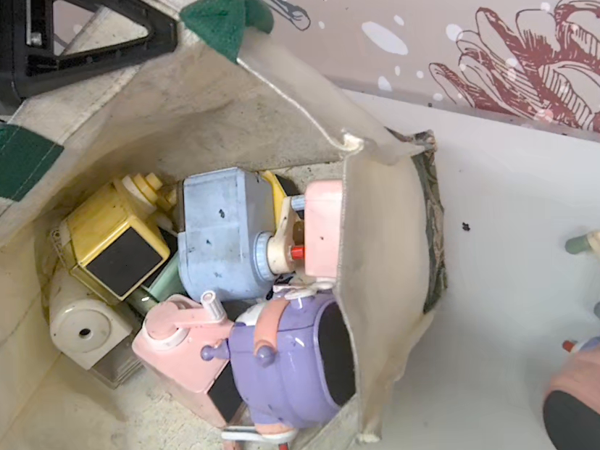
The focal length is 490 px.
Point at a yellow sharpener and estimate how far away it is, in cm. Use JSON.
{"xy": [120, 247], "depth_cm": 34.6}
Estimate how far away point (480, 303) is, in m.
0.389
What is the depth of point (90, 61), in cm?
23.2
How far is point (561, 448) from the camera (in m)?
0.286
